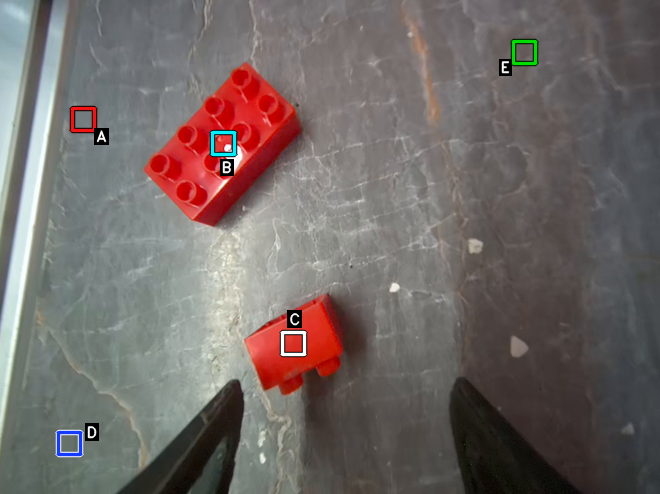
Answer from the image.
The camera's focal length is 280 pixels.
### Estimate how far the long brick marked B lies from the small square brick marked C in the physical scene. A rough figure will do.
84 mm

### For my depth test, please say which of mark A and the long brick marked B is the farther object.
Mark A

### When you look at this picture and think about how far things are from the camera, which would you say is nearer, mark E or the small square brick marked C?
The small square brick marked C

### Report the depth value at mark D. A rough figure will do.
137 mm

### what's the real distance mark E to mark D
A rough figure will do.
285 mm

